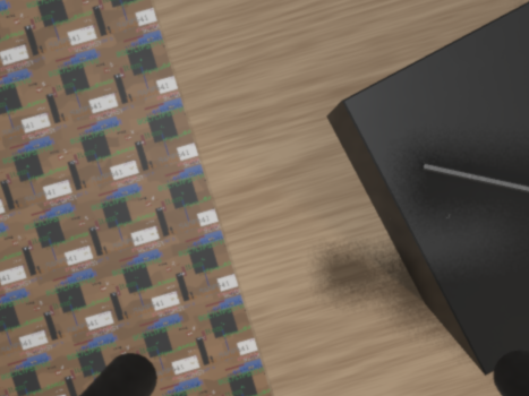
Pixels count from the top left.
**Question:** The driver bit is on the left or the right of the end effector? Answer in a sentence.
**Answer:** The answer is right.

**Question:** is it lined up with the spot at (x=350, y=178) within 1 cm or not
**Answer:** no

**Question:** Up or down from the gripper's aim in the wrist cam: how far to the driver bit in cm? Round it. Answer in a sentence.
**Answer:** Go 3 cm up.

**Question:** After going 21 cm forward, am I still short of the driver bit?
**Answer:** no

